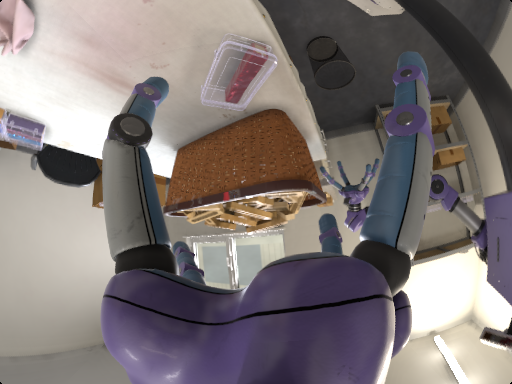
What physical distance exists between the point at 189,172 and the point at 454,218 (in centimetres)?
256.2

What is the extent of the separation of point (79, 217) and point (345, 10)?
344.8 centimetres

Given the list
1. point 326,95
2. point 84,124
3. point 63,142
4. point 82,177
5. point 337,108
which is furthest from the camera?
point 337,108

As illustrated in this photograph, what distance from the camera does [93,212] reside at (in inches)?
80.82

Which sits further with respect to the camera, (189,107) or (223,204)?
(223,204)

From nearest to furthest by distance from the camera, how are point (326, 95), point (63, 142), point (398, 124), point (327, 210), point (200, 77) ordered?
1. point (398, 124)
2. point (200, 77)
3. point (63, 142)
4. point (326, 95)
5. point (327, 210)

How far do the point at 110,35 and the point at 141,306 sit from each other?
0.417 m

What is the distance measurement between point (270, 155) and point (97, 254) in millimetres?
2917

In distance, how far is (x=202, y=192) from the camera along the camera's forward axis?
0.529 metres

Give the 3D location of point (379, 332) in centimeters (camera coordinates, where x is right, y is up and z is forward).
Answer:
(2.0, -2.3, 2.1)

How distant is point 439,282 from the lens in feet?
4.152

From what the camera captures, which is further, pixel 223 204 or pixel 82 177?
pixel 82 177

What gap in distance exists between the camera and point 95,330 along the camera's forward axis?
1.505 m

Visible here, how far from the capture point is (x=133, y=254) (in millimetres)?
48

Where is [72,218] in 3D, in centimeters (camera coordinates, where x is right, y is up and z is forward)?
(-247.5, -35.7, 172.8)

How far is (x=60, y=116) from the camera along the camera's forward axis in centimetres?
32.1

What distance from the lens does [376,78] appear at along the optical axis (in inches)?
46.94

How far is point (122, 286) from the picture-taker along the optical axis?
0.119 feet

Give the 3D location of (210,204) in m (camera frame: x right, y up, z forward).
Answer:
(-0.121, -0.033, 0.501)

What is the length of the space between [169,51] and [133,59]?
0.080m

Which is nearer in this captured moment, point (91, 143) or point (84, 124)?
point (84, 124)

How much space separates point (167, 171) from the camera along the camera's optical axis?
91.2 cm

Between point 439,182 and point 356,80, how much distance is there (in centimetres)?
118.0
